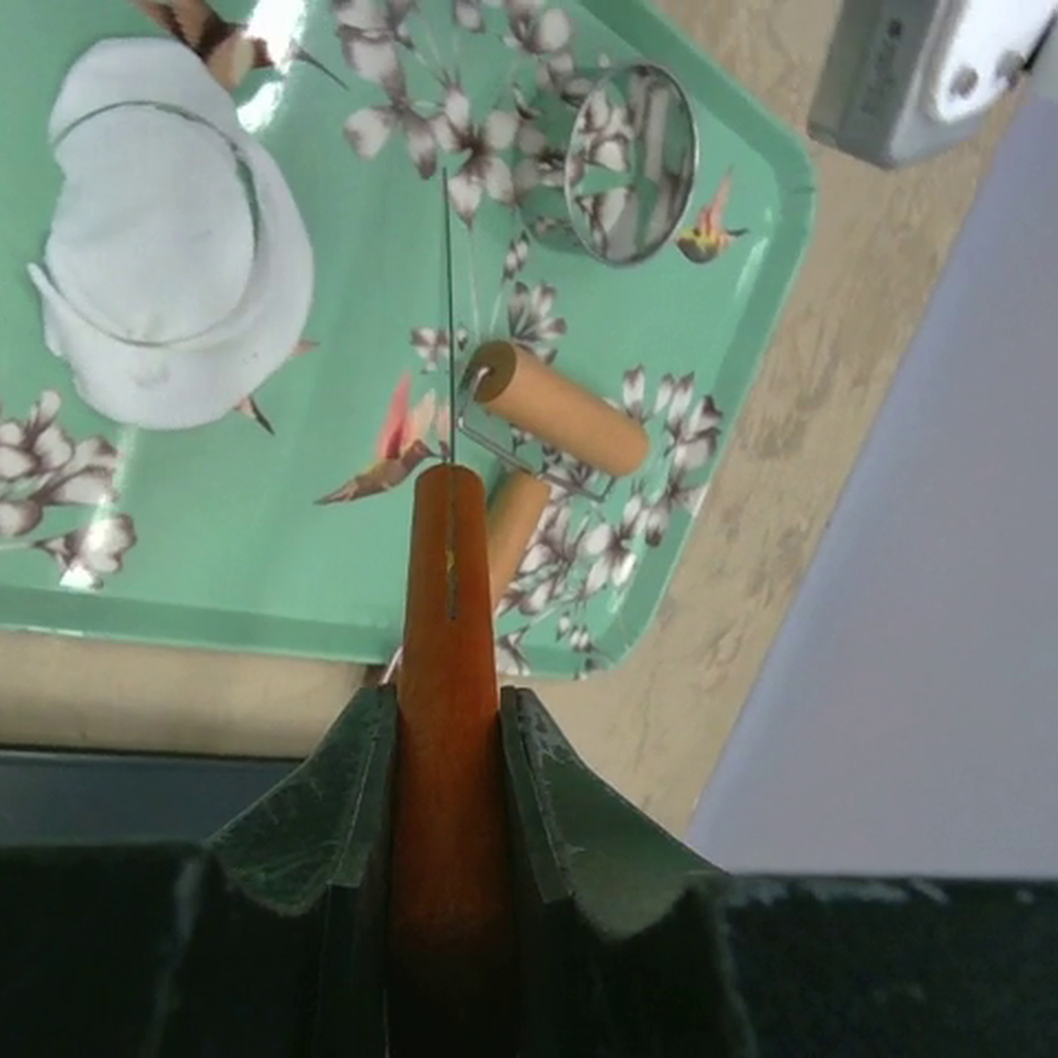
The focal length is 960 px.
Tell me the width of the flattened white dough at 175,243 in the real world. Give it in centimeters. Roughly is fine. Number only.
9

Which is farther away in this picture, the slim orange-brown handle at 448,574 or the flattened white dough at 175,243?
flattened white dough

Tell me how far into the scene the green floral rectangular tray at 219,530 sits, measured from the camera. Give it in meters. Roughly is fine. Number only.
0.38

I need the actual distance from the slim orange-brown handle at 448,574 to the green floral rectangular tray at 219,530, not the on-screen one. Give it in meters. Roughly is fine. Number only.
0.25

